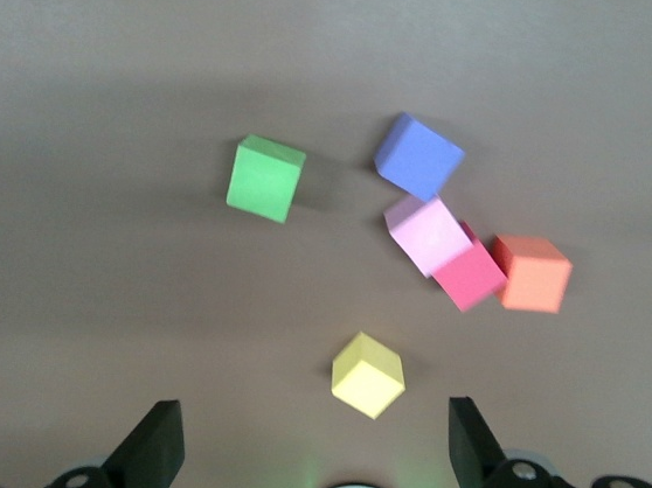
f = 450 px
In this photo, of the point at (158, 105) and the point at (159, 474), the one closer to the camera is the point at (159, 474).
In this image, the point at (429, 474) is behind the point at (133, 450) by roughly 54.1 cm.
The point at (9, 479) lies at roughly 68.3 cm from the camera.
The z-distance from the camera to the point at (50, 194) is 50.7 cm.
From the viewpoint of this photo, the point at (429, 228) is 44.3 cm away.
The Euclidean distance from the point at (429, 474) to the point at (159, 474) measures 62.6 cm.
